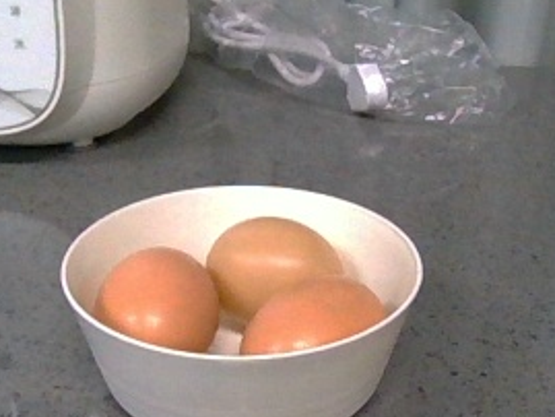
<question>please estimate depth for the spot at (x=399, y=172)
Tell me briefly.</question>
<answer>Its depth is about 0.480 m.</answer>
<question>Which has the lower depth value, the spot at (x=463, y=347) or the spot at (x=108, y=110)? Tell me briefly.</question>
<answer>It looks like the spot at (x=463, y=347) is nearer.</answer>
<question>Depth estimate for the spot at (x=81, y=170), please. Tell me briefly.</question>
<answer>About 0.473 m.</answer>
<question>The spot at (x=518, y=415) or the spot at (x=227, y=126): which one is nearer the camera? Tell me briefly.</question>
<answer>I'd say the spot at (x=518, y=415).</answer>
